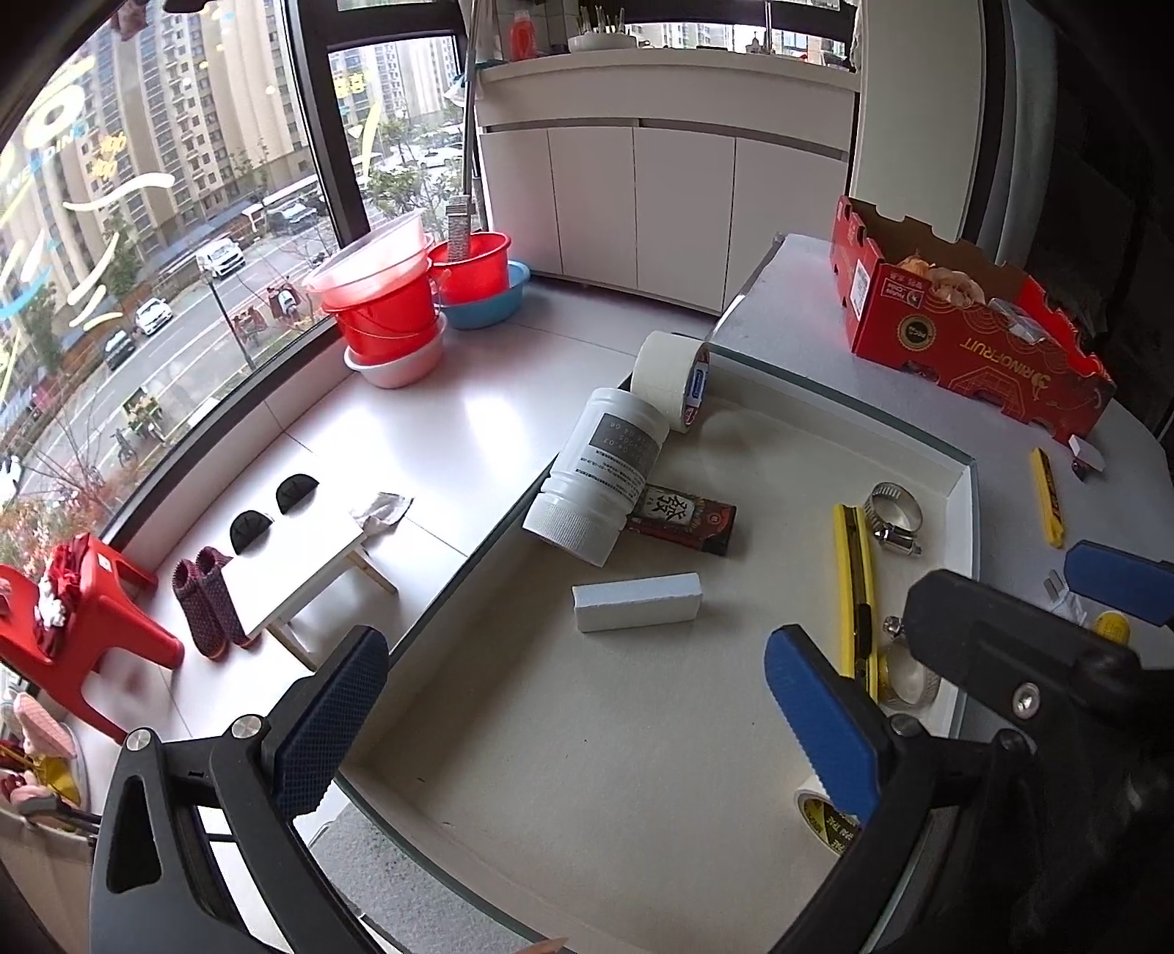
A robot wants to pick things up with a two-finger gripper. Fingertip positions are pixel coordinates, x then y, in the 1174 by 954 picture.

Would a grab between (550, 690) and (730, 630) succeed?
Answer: No

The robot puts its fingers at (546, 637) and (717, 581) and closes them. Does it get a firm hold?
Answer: Yes

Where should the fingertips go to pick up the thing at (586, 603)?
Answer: [[632, 577], [640, 649]]

